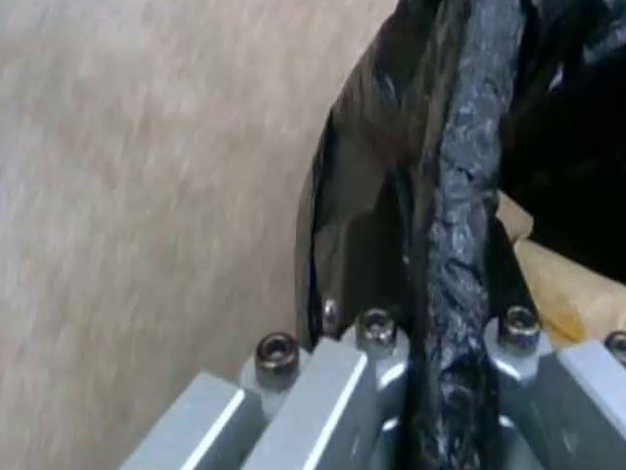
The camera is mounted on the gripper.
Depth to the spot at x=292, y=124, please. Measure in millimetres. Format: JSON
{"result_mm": 397}

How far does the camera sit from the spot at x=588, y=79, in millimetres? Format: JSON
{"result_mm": 178}

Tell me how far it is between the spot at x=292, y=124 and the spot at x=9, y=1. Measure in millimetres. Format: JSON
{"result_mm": 193}

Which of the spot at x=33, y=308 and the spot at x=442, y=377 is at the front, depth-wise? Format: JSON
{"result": "spot at x=442, y=377"}

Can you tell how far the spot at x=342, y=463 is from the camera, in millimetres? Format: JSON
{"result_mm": 75}

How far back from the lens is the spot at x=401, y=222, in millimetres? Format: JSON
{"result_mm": 113}

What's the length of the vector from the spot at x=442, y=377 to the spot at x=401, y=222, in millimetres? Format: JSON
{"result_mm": 34}

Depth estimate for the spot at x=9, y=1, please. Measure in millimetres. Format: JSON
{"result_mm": 334}

